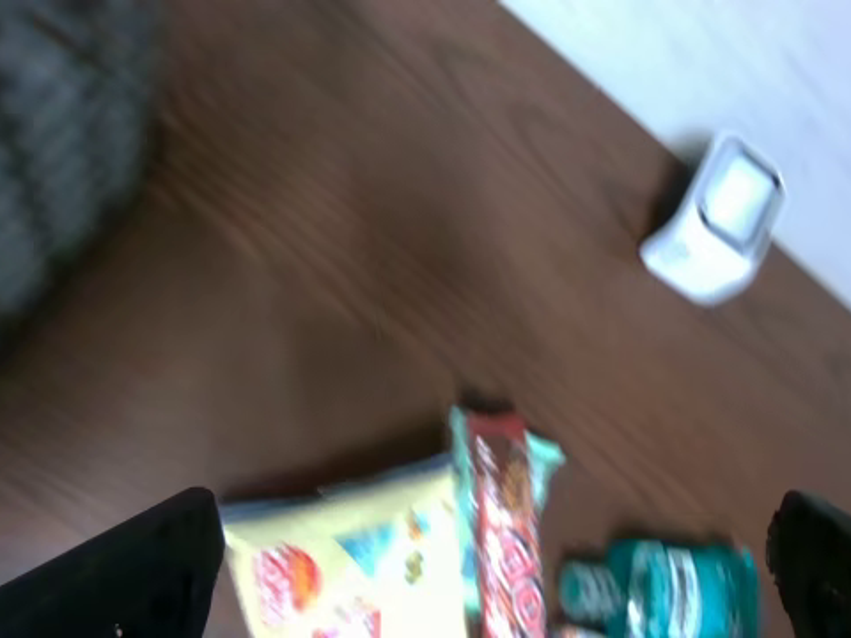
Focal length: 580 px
* **offset from gripper axis to the snack bag at <343, 560>:** left 7.9 cm / down 18.1 cm
* **TCP approach distance the snack bag at <343, 560>:** 14.9 cm
* **the mint-green packet at <548, 458> side-to-side offset relative to the gripper:** right 4.1 cm
* **fingertip plane to the mint-green packet at <548, 458>:** 25.2 cm
